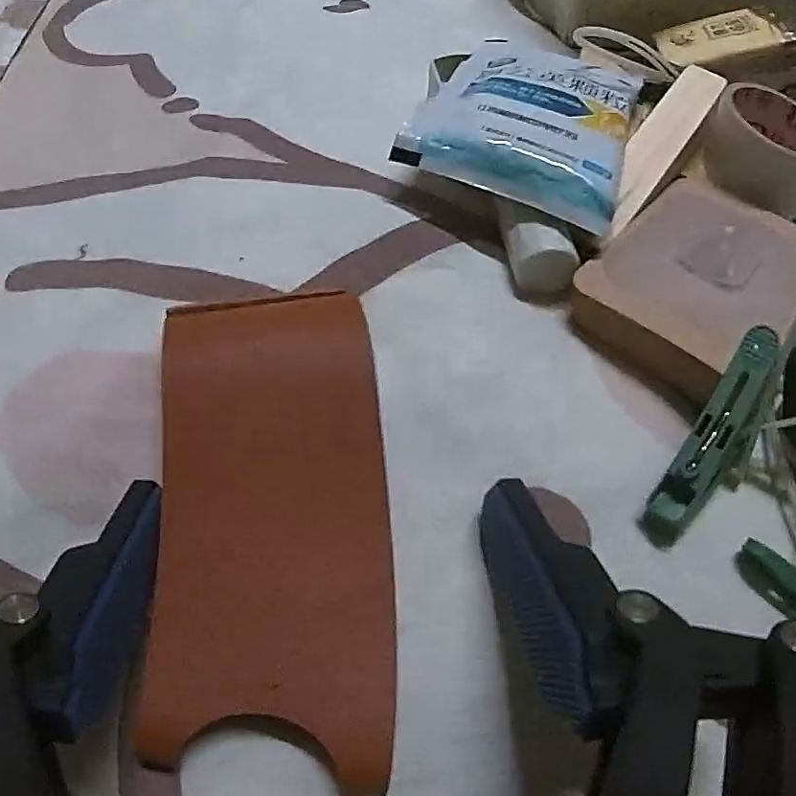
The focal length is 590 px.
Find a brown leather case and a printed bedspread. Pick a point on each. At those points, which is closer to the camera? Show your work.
Brown leather case: pixel (276, 581), depth ≈ 10.1 cm
Printed bedspread: pixel (174, 110), depth ≈ 20.7 cm
Depths: 10.1 < 20.7
Closer to the camera: brown leather case
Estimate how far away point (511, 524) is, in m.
0.100
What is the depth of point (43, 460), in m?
0.120
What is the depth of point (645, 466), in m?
0.122
